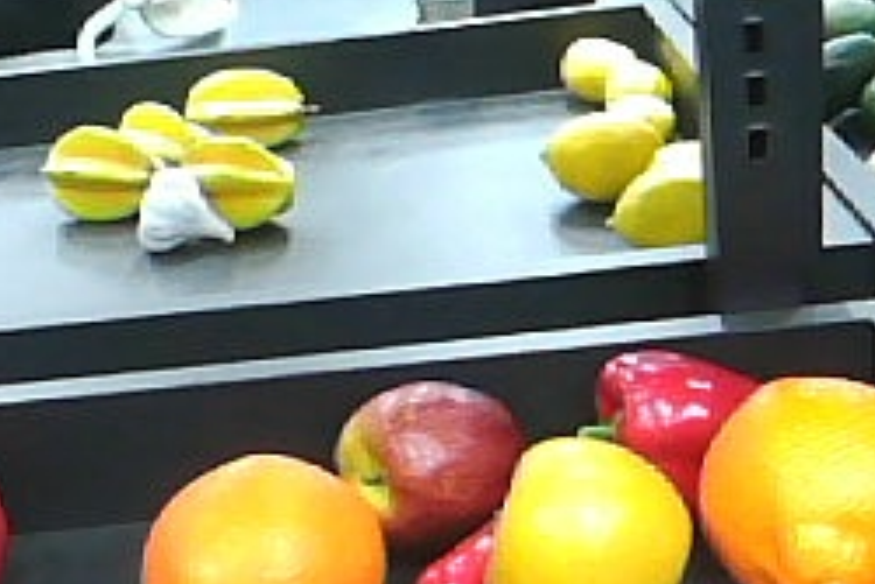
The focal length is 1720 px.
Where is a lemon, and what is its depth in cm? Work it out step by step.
Pixel: (593, 529)
Endpoints: (497, 523), (684, 569)
Size in the image = sqrt((684 - 497)**2 + (569 - 523)**2) = 193 px
Real size ~ 7.1 cm
Depth = focal length * real size / size in the image = 1720 * 7.1 / 193 = 63.3 cm
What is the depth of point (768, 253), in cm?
80.8
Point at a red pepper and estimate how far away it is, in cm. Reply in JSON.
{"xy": [663, 403], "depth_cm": 73.5}
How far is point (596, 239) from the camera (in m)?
1.15
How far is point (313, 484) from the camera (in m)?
0.65
